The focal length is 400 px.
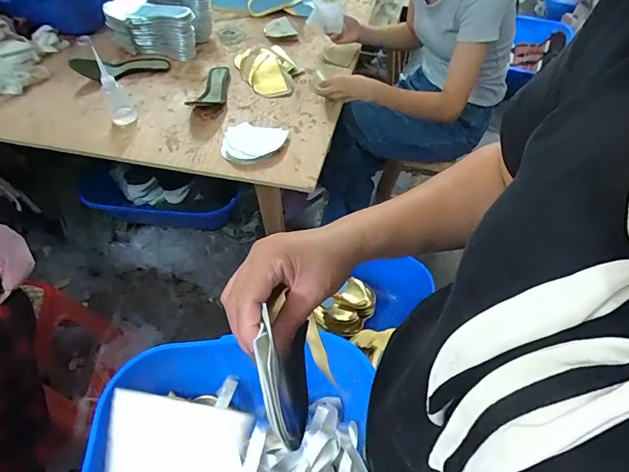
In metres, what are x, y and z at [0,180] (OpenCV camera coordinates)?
(-0.943, -0.166, 1.215)

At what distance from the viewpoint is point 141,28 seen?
119.3 cm

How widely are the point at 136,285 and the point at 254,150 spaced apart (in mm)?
947

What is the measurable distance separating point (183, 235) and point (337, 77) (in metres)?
0.906

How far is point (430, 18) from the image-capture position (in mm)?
1073

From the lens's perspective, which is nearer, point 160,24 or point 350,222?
point 350,222

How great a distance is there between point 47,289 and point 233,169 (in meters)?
0.581

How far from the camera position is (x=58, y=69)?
114.4 centimetres

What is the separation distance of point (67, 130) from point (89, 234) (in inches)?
25.76

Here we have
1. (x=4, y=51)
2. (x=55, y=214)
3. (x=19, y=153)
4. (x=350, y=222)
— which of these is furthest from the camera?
(x=55, y=214)

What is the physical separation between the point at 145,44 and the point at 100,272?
905 mm

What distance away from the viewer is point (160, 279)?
1622mm

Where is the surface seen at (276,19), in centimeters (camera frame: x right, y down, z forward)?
(-12.7, -71.8, 134.4)

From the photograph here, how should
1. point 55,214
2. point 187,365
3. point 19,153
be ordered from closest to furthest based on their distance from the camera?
1. point 187,365
2. point 19,153
3. point 55,214

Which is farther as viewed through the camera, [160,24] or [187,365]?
[160,24]

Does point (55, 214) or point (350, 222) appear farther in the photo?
point (55, 214)

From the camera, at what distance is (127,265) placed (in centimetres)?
166.0

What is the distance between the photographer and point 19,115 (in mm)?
1077

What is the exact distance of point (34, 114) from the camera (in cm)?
108.2

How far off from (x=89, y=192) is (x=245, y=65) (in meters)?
0.829

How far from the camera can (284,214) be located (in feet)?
4.868

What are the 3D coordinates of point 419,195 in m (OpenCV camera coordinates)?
(0.101, -0.039, 0.388)

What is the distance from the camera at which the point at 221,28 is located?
130.6cm
